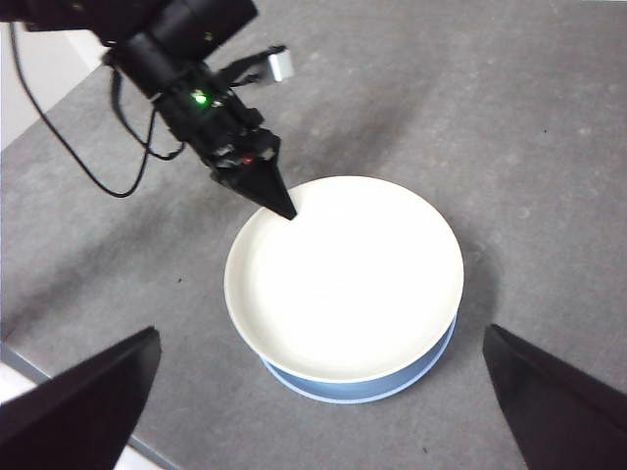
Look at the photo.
Q: Compute the depth of point (296,307) in camera coordinates.
A: 38.3 cm
Q: Check which of point (117,206) and the blue plate @ (391,385) is farther from the camera.
A: Point (117,206)
Q: Which is farther from the spot the photo was taken from, the white plate @ (348,280) or point (471,40)?
A: Point (471,40)
Q: From where this photo was taken, how far away is point (349,28)?
A: 73.4 cm
Q: Determine whether point (22,435) is positioned farther from the camera than point (512,395). Return a boolean.
A: False
Q: Tell me how far into the scene point (290,180) sits, measured from the camera.
A: 56.0 cm
